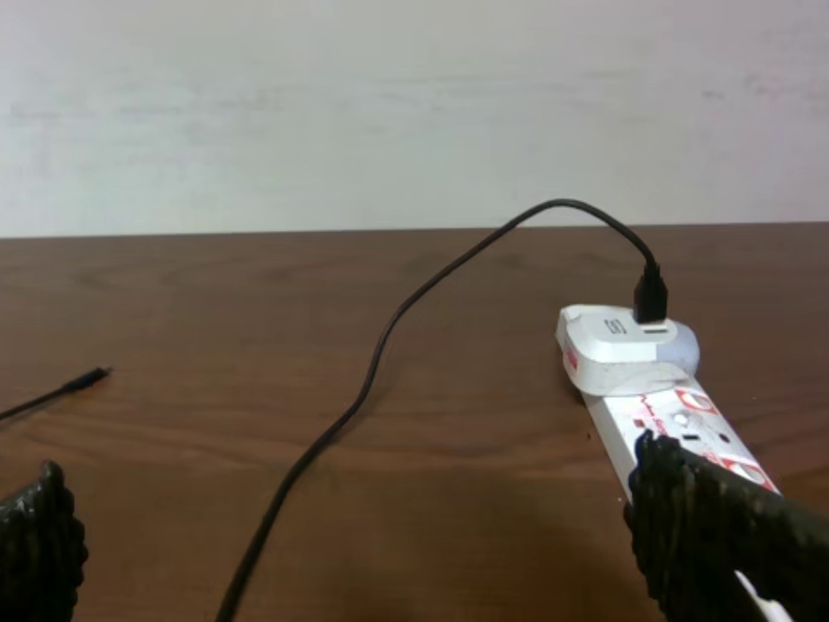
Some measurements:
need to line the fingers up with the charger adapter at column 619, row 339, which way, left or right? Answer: Pretty sure it's right.
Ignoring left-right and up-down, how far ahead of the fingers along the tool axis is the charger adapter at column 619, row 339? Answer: 21.2 cm along the approach axis.
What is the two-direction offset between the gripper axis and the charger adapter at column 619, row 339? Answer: You'd move 16.0 cm right and 7.7 cm down.
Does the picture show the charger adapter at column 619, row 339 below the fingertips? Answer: No.
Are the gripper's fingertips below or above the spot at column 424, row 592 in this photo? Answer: The gripper's fingertips appear above the spot at column 424, row 592 in the photo.
